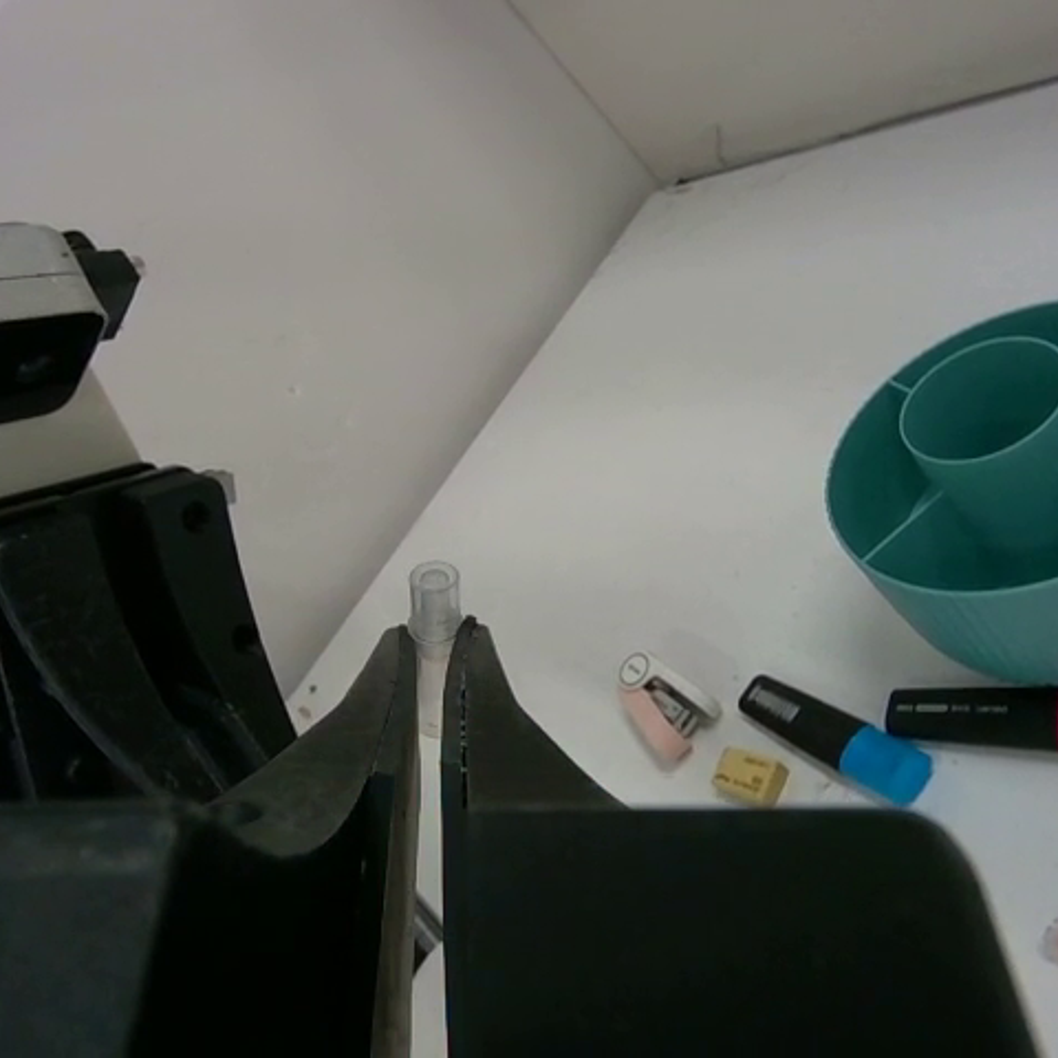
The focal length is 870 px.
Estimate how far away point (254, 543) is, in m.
0.845
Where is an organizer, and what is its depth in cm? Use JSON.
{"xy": [1001, 483], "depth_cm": 31.8}
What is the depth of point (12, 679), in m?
0.189
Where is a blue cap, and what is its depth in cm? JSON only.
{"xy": [889, 765], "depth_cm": 37.8}
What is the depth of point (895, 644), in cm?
42.8
